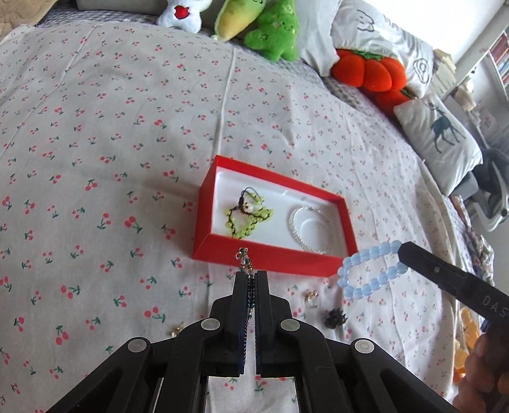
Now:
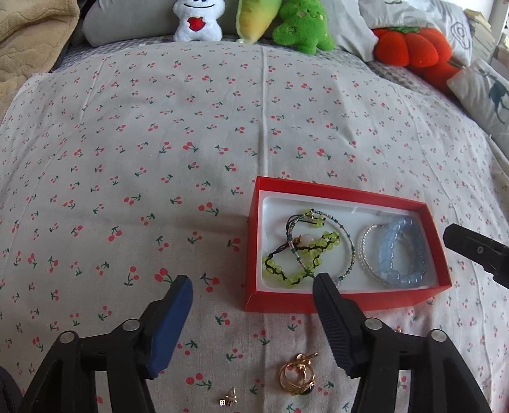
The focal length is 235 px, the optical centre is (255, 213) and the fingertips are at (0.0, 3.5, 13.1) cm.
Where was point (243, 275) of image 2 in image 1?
[193, 231]
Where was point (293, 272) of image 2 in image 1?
[241, 227]
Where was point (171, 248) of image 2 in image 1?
[139, 202]
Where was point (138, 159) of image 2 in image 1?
[115, 126]
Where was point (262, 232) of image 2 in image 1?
[215, 198]
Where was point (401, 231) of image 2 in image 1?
[320, 216]
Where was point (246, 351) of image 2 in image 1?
[194, 289]
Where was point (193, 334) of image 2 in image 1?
[153, 271]
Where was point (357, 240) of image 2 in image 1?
[286, 216]
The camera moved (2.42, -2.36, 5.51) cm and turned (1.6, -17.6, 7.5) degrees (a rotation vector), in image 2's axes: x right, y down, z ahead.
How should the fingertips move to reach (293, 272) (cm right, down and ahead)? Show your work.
Same point in image 1: (241, 227)
Lens distortion: small
Corrected for the turn = (241, 227) rotated by (-1.6, 17.6, -7.5) degrees = (317, 231)
Parallax in y = 231 - 272 = -41 px
Pixels from centre = 231 - 213 = 18 px
Depth = (focal length * move down - pixels from centre * move ahead) / parallax = (235 * (-2.36) - 18 * 5.51) / (-41) = (-554.6 - 99.18) / (-41) = -653.78 / (-41) = 15.9 cm
Right of the camera = (x - centre x) * depth / focal length = (293 - 255) * 15.9 / 235 = 2.6 cm
Down from the camera = (y - centre y) * depth / focal length = (272 - 213) * 15.9 / 235 = 4.0 cm
From the fingertips = (right, down, depth) - fingertips = (2.6, 4.0, 15.9) - (0.0, 3.5, 13.1) = (2.6, 0.5, 2.8) cm
Is that point where the fingertips would close? no
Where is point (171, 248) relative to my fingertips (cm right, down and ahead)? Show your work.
Same point in image 1: (139, 202)
Lens distortion: too large to triangulate
Depth: about 18.8 cm
Right of the camera: about -7.1 cm
Down from the camera: about 3.0 cm
From the fingertips = (right, down, depth) - fingertips = (-7.1, 3.0, 18.8) - (0.0, 3.5, 13.1) = (-7.1, -0.5, 5.7) cm
Is that point where the fingertips would close? no
